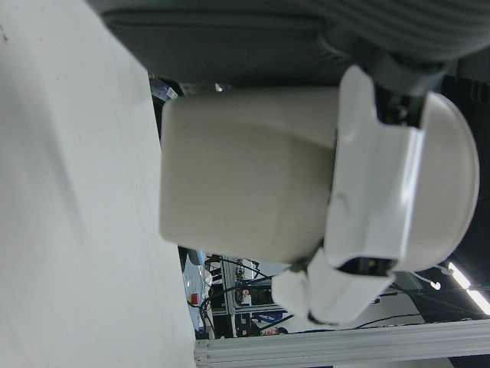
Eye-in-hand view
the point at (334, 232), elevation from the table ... 6.3 inches.
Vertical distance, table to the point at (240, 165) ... 5.4 inches.
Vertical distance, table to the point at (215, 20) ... 5.4 inches.
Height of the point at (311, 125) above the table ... 6.2 inches.
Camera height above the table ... 5.6 inches.
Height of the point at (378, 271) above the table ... 6.6 inches.
